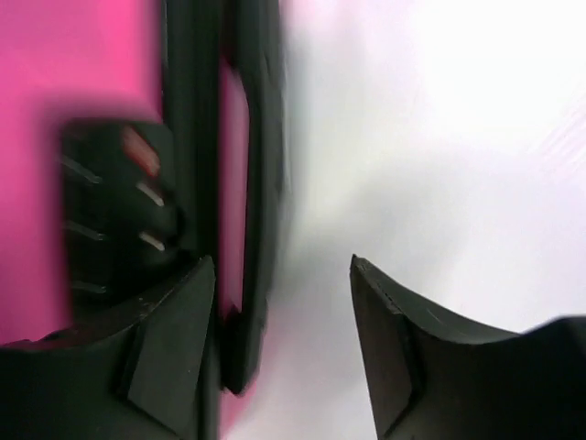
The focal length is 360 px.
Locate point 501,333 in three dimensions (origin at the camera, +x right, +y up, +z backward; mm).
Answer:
(41, -23, -71)

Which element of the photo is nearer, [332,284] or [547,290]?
[547,290]

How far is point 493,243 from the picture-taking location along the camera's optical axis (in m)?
0.23

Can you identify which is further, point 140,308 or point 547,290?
point 547,290

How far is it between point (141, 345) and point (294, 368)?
0.795 feet

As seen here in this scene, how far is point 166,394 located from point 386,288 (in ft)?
0.23

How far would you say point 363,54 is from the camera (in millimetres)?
234

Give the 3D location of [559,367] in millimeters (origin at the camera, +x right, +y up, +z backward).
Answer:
(27, -15, -37)

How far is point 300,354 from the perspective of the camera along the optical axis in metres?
0.30

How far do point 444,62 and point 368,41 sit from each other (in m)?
0.05

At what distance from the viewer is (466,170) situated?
225 millimetres

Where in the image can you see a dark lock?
(114,211)

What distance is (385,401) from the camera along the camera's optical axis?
0.320 feet

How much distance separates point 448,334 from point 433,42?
0.673 ft

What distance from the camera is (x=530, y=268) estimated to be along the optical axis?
0.22 m

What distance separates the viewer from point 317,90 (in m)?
0.25

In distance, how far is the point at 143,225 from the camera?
120mm

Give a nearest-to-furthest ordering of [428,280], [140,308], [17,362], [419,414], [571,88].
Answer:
[17,362] → [419,414] → [140,308] → [571,88] → [428,280]
